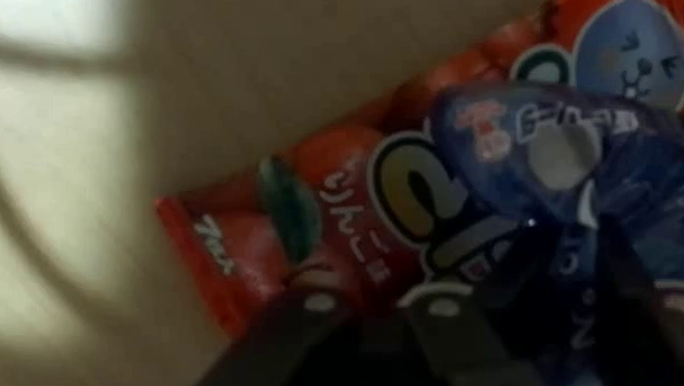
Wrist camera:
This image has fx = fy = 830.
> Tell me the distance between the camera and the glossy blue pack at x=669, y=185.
6.0 inches.
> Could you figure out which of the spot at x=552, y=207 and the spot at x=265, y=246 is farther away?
The spot at x=265, y=246.
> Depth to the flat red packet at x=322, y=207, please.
7.4 inches.
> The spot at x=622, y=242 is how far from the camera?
5.9 inches.
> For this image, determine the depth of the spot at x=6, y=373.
8.1 inches.
